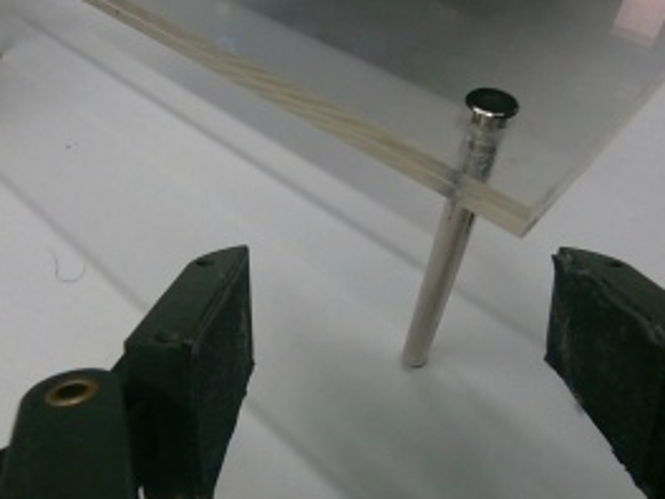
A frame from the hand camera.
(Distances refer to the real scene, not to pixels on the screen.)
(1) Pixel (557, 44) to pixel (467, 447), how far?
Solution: The Euclidean distance from pixel (557, 44) to pixel (467, 447) measures 8.3 centimetres.
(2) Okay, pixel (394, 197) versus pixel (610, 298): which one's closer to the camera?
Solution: For pixel (394, 197) versus pixel (610, 298), closer to the camera is pixel (610, 298).
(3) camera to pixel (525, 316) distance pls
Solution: Pixel (525, 316) appears at a camera distance of 13.3 centimetres.
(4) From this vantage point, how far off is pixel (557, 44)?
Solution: The camera sees pixel (557, 44) at a depth of 10.0 centimetres.
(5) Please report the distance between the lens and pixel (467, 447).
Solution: The camera is separated from pixel (467, 447) by 11.6 centimetres.
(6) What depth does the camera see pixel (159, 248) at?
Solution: In camera coordinates, pixel (159, 248) has a depth of 15.8 centimetres.
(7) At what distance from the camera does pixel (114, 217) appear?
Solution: Pixel (114, 217) lies at roughly 16.7 centimetres from the camera.
